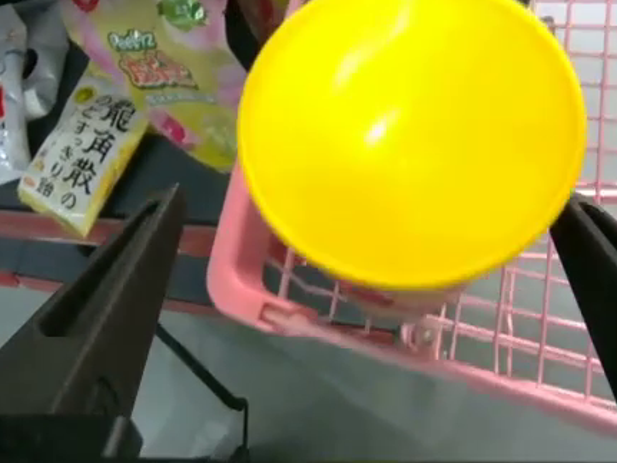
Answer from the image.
The width across the yellow lid works out to 6.4 centimeters.
